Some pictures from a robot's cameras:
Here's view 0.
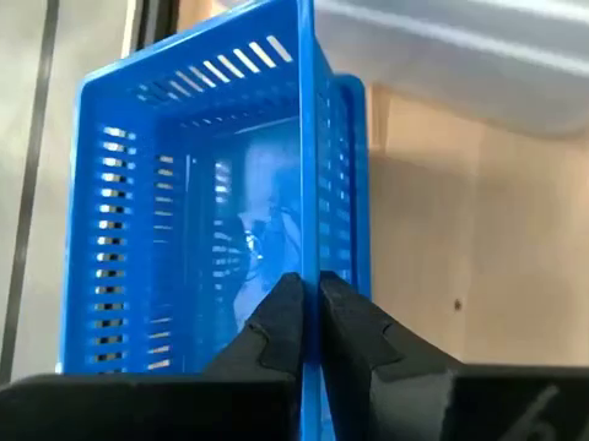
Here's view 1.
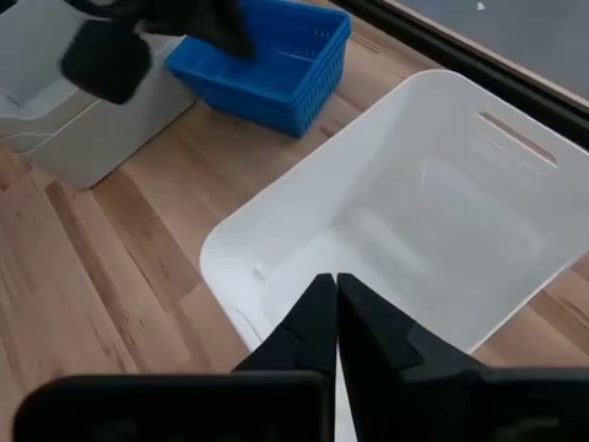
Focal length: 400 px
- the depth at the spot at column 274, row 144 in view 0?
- 18.2 centimeters
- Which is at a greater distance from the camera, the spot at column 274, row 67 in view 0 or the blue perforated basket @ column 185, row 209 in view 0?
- the blue perforated basket @ column 185, row 209 in view 0
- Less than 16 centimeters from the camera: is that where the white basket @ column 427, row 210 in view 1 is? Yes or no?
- no
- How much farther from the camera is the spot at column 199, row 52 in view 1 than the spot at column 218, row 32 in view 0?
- 27.7 centimeters
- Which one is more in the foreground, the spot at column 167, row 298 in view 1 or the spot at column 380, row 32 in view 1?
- the spot at column 167, row 298 in view 1
